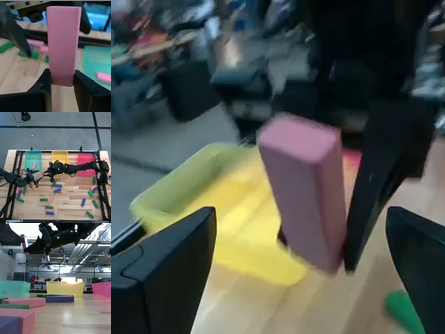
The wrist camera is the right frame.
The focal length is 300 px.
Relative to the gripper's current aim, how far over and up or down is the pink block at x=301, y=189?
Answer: The gripper is lined up with the pink block at x=301, y=189 once it moves 0.002 m to the left and 0.013 m up.
